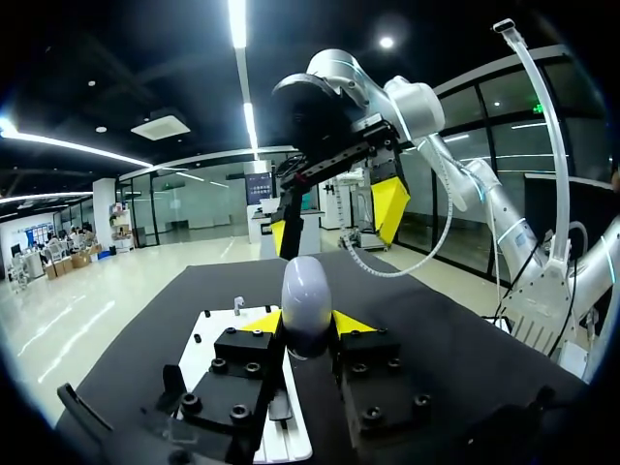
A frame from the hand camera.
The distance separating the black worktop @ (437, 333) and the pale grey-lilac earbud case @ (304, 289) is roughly twenty-eight centimetres.
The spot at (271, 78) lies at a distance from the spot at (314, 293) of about two hundred ninety-eight centimetres.
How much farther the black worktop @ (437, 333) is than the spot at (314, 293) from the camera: fifteen centimetres.
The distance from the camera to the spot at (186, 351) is twenty-three centimetres.
